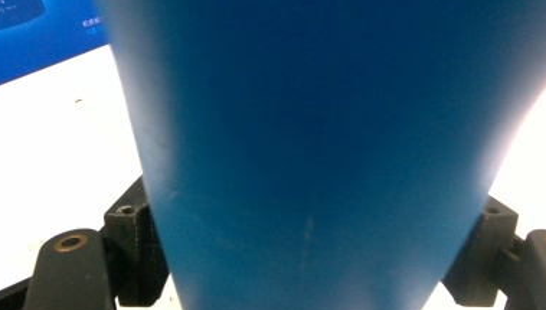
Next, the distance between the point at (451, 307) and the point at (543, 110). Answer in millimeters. approximately 220 mm
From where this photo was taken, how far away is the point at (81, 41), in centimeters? approximately 32.5 cm
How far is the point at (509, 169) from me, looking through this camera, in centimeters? approximately 21.4 cm
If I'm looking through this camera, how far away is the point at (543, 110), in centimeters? approximately 26.8 cm
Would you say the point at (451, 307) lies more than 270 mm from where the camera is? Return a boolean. false
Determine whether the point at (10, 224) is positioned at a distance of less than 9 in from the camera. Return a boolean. true
